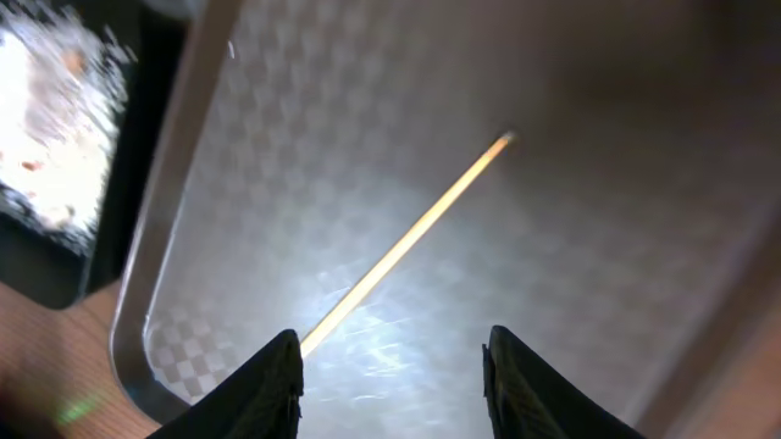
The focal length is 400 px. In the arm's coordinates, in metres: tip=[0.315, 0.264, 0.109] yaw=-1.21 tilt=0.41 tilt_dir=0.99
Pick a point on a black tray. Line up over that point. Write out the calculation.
Black tray: pixel (53, 273)
Where the gripper would land: (441, 265)
Error right in the picture ≈ -0.243 m
Error up in the picture ≈ -0.018 m
Picture right, in the arm's axes = (cos(yaw), sin(yaw)) = (cos(-1.21), sin(-1.21)) = (0.353, -0.936)
Picture up, in the arm's axes = (-sin(yaw), cos(yaw)) = (0.936, 0.353)
Move = error right × picture right + error up × picture up = -0.243 × (0.353, -0.936) + (-0.018) × (0.936, 0.353) = (-0.103, 0.221) m
Goal = tip + move = (0.315, 0.264) + (-0.103, 0.221) = (0.212, 0.485) m
Length of the move = √((-0.103)² + 0.221²) = 0.244 m
Lined up already (within 0.02 m)? 0.244 ≥ 0.02, so no
